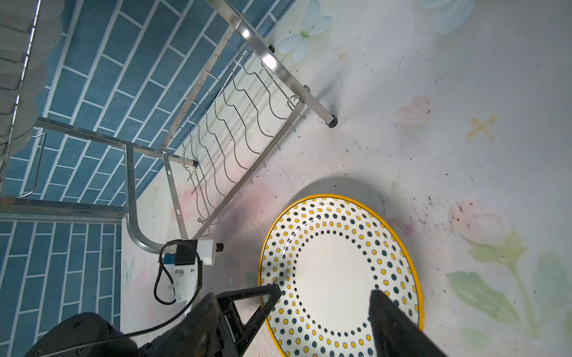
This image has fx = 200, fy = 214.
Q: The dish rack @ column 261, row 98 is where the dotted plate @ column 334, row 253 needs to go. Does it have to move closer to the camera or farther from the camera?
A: Farther.
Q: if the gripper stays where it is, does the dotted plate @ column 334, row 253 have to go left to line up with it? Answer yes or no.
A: Yes.
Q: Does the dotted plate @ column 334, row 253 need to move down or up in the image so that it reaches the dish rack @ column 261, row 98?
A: Up.
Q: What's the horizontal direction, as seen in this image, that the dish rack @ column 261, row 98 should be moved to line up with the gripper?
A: Right.
